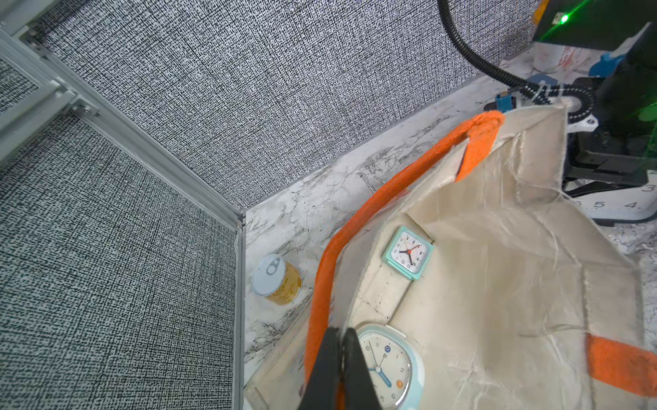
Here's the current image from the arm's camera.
Find the distance between the spot at [318, 17] and the camera. No need to be exact. Say it as you would aloud.
Four hundred thirty-five millimetres.
please estimate depth for the spot at [202, 79]
No need to be exact. Say it as you would aloud.
Four hundred fifty-one millimetres.
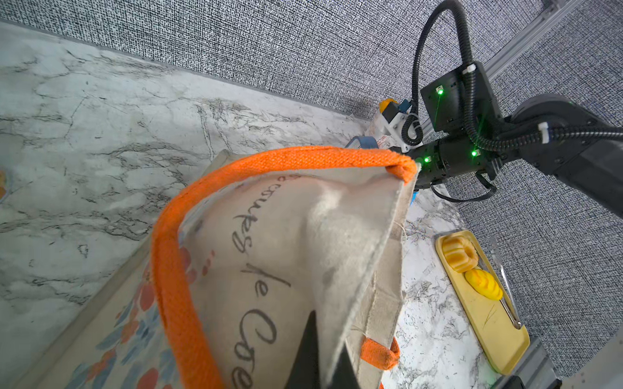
Find the distance between the spot at [466, 100] and the camera. No need to be exact. Say it as you would aloud.
Two hundred fifty-eight millimetres.
please estimate depth for the spot at [94, 53]
No need to be exact. Say it as you would aloud.
Three hundred sixty-one millimetres.
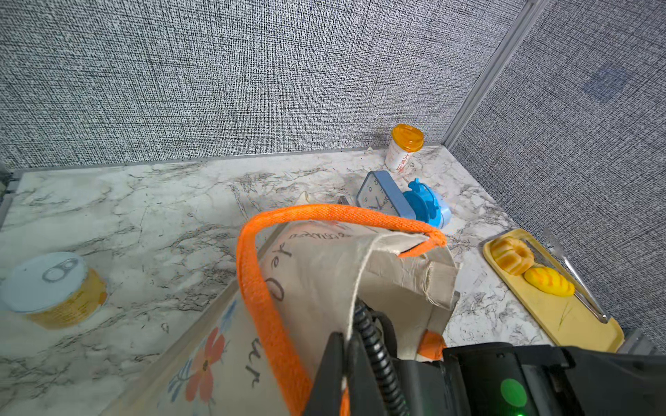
Find the distance between the spot at [211, 59] and the camera. No need to be exact. Say it as you would aloud.
Four hundred forty-three millimetres.
please estimate depth for the spot at [568, 15]
No need to be exact. Say it as you would aloud.
Five hundred ninety millimetres.
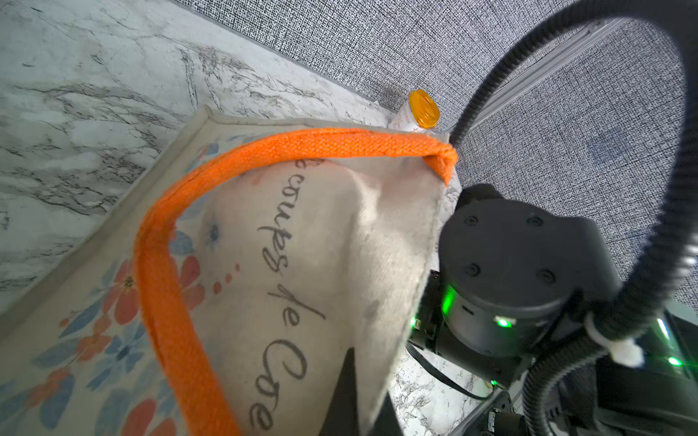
Find the distance between the spot at [583, 249] and the camera. No need to be exact. Say it as you would aloud.
Ninety-two millimetres.
please estimate depth for the spot at [203, 95]
No need to be exact. Say it as you would aloud.
Three hundred fifty-three millimetres.
